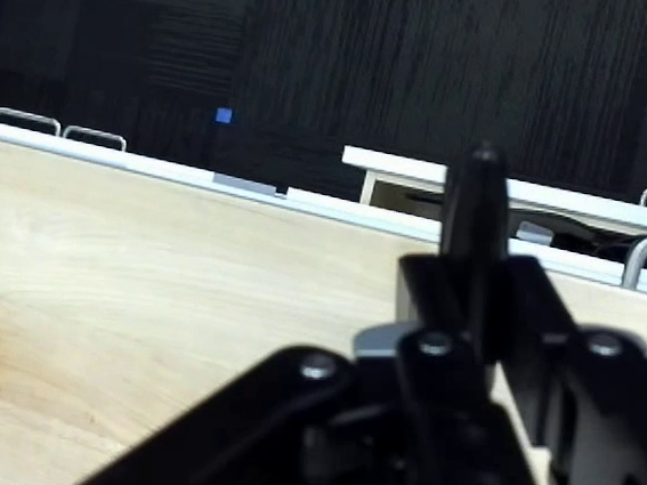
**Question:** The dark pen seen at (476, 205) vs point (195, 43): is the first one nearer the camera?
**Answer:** yes

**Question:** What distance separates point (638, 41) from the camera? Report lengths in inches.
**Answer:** ~44.7 inches

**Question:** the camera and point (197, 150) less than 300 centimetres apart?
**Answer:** yes

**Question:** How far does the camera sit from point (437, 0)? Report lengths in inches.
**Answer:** ~48.4 inches

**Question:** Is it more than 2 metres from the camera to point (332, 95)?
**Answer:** no

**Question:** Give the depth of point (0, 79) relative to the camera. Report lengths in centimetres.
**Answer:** ~146.6 centimetres

